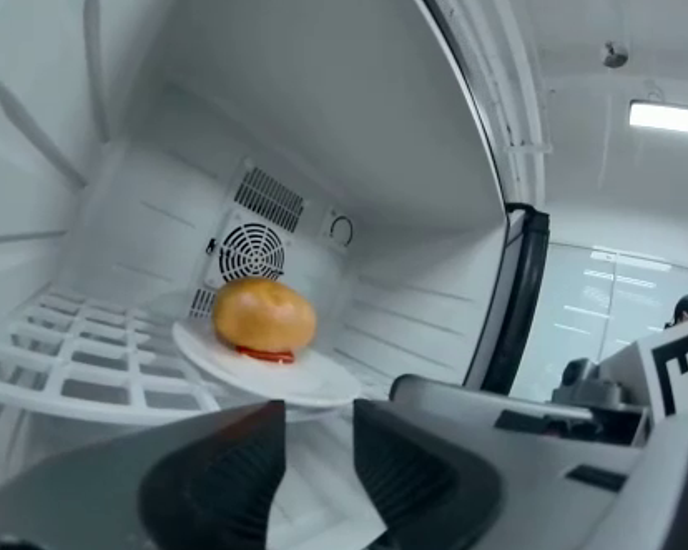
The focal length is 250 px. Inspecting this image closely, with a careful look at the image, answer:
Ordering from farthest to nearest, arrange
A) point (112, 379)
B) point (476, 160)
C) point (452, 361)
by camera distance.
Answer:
point (452, 361) > point (476, 160) > point (112, 379)

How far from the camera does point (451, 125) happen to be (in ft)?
0.557

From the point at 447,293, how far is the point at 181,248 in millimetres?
293

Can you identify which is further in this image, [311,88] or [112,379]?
[311,88]

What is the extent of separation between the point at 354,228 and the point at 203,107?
0.818ft

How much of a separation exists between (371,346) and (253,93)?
0.316m

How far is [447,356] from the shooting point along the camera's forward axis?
0.884 ft

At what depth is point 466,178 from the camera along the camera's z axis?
0.732 ft

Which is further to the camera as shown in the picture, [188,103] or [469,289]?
[469,289]

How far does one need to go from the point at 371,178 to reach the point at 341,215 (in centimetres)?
8.2

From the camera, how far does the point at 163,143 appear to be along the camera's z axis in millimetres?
175

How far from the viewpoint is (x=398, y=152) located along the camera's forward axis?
219 mm

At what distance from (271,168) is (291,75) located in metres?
0.112

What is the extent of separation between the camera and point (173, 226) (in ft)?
0.645

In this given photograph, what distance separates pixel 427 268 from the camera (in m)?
0.317

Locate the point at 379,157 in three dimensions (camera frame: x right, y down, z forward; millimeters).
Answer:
(36, -117, 235)

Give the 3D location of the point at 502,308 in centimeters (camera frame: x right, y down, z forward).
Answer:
(18.1, 3.7, 26.1)

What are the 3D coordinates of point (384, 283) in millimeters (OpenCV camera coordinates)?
(57, 12, 347)

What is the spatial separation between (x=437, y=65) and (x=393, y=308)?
0.267 meters

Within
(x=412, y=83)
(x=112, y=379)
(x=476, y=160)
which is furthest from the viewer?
(x=476, y=160)

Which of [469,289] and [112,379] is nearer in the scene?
[112,379]

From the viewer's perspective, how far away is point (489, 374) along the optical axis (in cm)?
25.1

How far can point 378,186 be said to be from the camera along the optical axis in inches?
11.47
